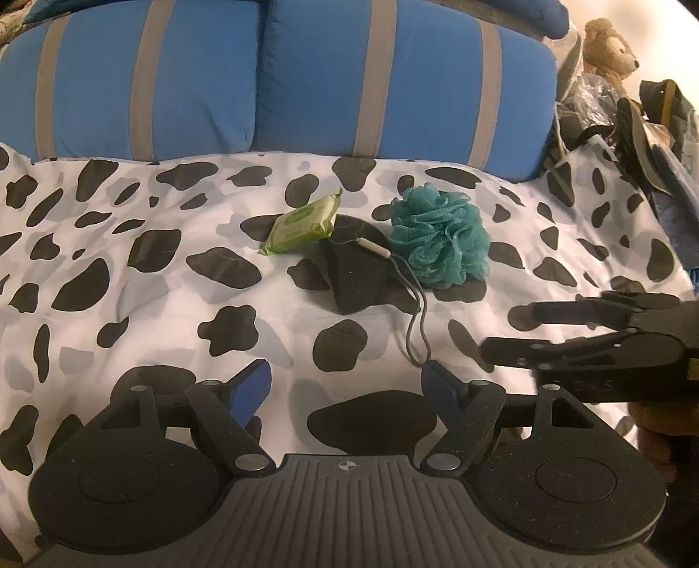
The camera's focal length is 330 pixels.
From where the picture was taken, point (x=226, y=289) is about 31.9cm away.
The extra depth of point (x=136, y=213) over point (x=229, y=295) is 7.1cm.
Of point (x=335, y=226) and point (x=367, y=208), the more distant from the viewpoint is point (x=367, y=208).
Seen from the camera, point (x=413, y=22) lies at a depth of 39.9cm.
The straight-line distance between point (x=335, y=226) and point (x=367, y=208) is 13.7cm.
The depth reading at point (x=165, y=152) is 45.1cm.
